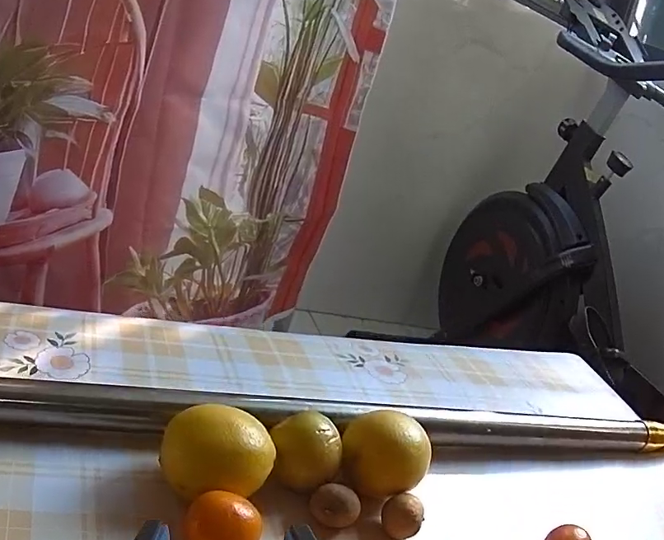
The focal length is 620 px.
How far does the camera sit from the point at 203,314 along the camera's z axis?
0.98 meters

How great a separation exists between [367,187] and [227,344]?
3.636 feet

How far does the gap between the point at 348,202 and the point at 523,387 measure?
3.313 ft

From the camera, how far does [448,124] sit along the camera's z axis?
1555mm

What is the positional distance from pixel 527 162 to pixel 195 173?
1107 mm

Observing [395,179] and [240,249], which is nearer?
[240,249]

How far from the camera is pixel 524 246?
135.5 cm

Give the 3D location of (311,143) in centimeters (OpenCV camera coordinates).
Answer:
(-2.9, -21.0, 101.2)

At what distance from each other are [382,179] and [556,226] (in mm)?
467

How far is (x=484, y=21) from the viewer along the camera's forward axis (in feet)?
4.82

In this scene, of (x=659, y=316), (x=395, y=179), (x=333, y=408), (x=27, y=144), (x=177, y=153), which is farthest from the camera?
(x=395, y=179)

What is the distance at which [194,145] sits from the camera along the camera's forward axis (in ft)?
2.68

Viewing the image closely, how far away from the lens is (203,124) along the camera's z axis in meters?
0.81

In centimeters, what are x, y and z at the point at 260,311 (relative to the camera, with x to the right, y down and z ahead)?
(-12.7, 7.3, 109.6)

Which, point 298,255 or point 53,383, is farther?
point 298,255

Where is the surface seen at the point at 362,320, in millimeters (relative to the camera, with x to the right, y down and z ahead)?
(85, 137, 1703)

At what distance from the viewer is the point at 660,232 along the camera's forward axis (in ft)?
4.36

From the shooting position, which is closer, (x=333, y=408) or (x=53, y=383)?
(x=53, y=383)

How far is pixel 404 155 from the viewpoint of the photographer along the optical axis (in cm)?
154.8

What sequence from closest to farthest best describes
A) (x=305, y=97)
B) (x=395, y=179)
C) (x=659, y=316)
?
(x=305, y=97)
(x=659, y=316)
(x=395, y=179)

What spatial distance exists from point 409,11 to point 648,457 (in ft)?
3.87

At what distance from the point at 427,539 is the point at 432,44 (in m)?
1.34

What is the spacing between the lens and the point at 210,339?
0.49 metres
